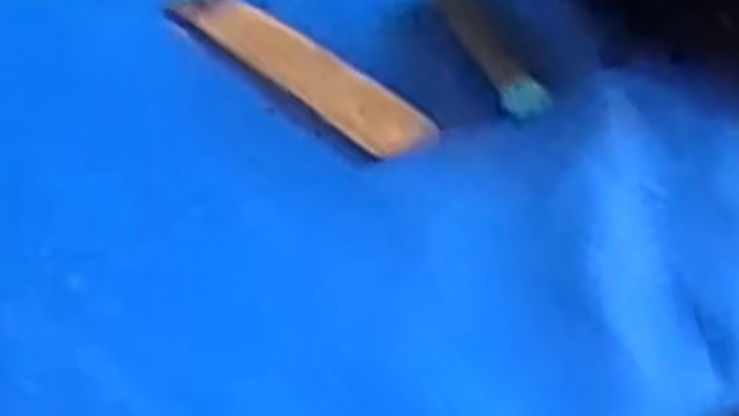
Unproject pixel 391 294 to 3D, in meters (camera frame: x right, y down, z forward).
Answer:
(0.007, 0.027, 0.434)

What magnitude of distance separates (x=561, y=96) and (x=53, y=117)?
169 millimetres

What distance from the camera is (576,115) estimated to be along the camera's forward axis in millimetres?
471

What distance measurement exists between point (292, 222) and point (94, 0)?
0.385 feet

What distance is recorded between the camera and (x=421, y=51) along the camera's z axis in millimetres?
489

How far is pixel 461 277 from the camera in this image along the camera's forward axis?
1.439 ft

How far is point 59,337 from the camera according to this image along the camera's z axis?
1.381ft

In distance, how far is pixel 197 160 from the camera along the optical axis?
0.463 m

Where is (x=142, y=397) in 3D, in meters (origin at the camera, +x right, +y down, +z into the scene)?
(-0.065, 0.054, 0.410)

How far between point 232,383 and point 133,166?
88 mm

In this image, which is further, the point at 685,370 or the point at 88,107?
the point at 88,107

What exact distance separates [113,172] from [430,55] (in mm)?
115

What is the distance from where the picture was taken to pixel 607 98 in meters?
0.475

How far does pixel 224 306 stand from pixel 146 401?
3.7 centimetres

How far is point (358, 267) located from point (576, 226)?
0.237 feet

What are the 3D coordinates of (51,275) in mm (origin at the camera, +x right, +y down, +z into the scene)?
(-96, 20, 433)

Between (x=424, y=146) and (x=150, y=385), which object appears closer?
(x=150, y=385)

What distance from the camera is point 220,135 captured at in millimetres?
469

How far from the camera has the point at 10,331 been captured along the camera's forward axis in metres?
0.421

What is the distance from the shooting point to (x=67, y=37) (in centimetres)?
48.9
